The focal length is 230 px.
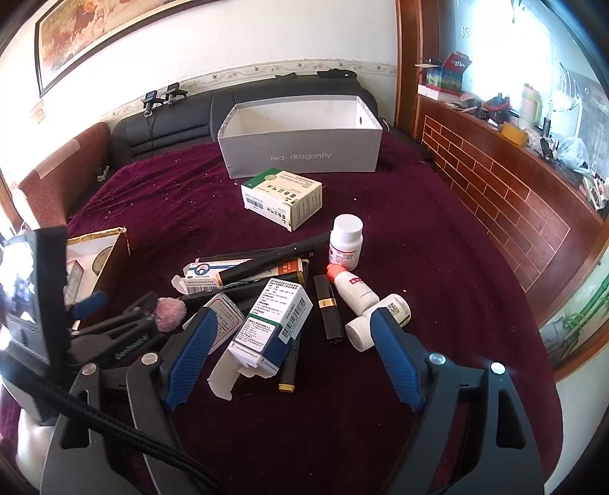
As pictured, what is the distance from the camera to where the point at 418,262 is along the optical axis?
0.860 feet

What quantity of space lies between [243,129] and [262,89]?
3.216ft

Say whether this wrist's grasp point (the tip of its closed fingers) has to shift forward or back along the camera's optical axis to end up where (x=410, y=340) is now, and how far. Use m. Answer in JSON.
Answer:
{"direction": "back", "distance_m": 0.048}

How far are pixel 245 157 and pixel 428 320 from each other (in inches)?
14.91

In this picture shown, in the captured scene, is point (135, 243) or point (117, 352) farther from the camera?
point (135, 243)

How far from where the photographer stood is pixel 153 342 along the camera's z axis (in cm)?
14.5

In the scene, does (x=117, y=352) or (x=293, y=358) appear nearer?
(x=117, y=352)

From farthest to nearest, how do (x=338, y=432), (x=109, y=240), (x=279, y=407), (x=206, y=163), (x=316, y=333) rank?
(x=206, y=163) → (x=109, y=240) → (x=316, y=333) → (x=279, y=407) → (x=338, y=432)

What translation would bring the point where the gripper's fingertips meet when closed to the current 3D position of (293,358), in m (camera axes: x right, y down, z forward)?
(0.000, 0.056, 0.056)

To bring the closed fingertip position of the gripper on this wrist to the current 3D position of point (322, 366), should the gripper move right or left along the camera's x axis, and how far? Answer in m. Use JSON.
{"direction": "right", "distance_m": 0.026}

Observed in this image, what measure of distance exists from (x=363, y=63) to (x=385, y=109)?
41.3cm

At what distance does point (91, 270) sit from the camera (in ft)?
0.937

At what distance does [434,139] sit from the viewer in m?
0.950

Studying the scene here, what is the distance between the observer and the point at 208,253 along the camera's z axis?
0.984 feet

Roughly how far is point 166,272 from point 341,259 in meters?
0.223

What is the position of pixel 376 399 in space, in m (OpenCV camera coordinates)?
(0.072, 0.128, 0.161)

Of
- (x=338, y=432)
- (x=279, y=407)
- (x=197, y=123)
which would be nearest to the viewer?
(x=338, y=432)

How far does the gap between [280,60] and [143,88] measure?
1.006 meters

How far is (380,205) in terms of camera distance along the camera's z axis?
0.345 meters

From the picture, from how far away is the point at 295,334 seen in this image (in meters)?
0.192

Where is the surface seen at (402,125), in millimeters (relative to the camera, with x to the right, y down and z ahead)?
(743, -844, 1300)

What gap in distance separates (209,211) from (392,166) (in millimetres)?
364

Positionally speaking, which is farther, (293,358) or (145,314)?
(293,358)

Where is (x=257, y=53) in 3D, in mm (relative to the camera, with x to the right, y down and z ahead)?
(-234, -1301, 1138)

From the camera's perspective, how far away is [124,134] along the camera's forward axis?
114.9 cm

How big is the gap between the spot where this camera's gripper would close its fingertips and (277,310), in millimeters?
55

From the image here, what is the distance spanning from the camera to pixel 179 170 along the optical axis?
1.646 ft
